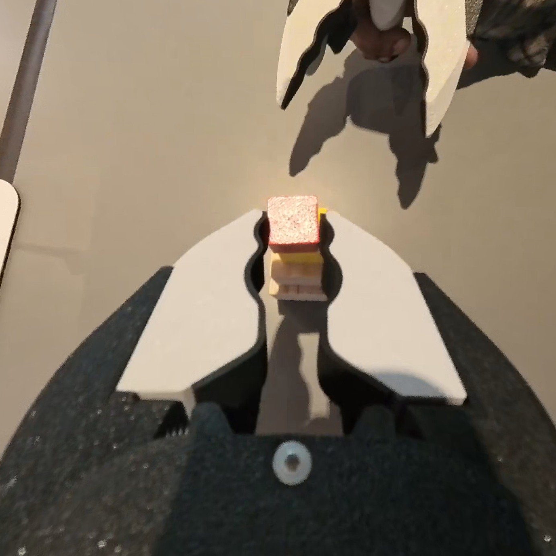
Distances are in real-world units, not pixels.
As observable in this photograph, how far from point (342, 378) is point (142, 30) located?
41.6cm

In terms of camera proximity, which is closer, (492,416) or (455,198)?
(492,416)

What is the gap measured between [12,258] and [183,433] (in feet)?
1.061

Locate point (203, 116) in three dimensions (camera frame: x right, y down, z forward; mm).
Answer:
(-72, -159, 305)

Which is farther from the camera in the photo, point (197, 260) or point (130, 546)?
point (197, 260)

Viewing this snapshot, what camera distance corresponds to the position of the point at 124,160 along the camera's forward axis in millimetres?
307

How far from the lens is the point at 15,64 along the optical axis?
337mm

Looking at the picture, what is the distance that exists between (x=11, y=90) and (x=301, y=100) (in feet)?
0.994

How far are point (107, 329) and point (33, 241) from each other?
293 millimetres

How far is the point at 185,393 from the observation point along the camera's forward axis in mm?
67

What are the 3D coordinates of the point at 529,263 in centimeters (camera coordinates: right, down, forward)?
(20.5, -1.3, 25.3)

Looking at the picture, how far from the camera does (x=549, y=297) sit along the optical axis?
9.76 inches

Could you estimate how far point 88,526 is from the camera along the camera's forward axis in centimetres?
4.9

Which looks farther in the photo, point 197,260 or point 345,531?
point 197,260

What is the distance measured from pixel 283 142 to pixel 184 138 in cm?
9.5

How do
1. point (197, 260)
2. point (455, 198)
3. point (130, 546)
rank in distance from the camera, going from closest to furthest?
point (130, 546)
point (197, 260)
point (455, 198)

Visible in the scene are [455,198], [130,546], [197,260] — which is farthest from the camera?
[455,198]

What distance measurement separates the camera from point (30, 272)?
0.986 feet

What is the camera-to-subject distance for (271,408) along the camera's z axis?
26.2 cm

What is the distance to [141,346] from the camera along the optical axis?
75 mm

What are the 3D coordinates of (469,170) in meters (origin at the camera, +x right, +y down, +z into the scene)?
(0.170, -0.096, 0.268)

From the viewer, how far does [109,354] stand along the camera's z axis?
7.4 centimetres

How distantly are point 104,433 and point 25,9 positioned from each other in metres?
0.506
